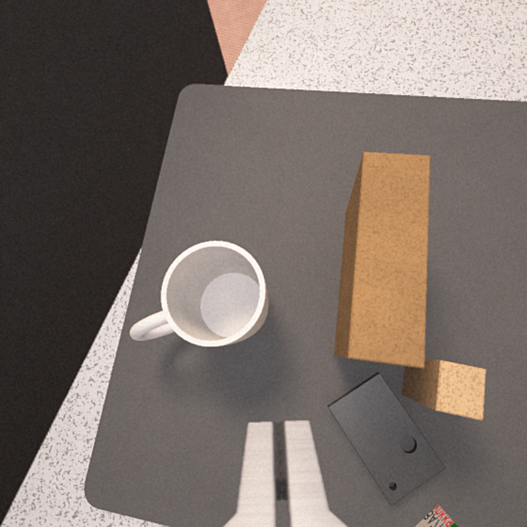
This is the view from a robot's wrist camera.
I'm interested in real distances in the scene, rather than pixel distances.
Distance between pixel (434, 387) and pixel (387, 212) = 10.9 centimetres
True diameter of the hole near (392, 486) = 0.6 centimetres
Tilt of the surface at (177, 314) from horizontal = 88°
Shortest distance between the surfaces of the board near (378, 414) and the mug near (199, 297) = 8.1 centimetres
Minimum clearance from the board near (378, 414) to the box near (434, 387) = 0.5 centimetres
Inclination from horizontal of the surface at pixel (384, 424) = 0°
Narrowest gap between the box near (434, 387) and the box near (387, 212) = 1.6 centimetres
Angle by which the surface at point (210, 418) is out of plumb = 90°
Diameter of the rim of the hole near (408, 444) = 1.3 centimetres
